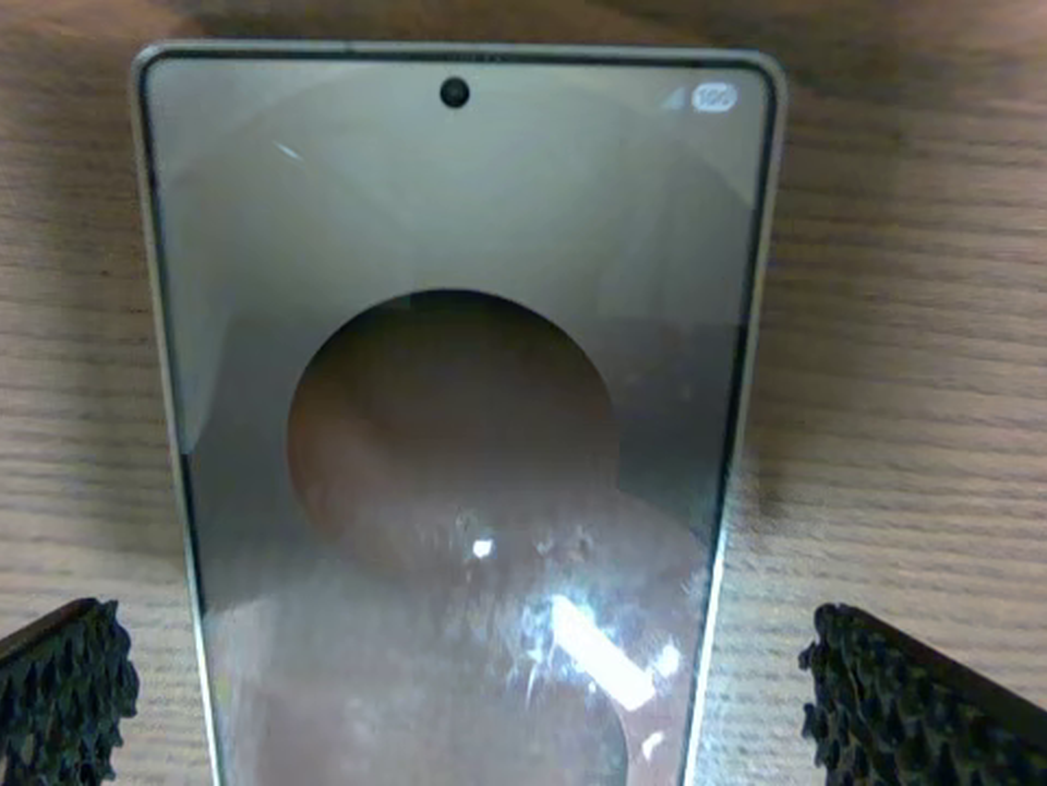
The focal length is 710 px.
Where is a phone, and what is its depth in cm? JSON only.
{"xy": [459, 221], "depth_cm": 8.6}
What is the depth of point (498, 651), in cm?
10.6
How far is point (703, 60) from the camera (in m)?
0.082
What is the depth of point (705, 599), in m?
0.104
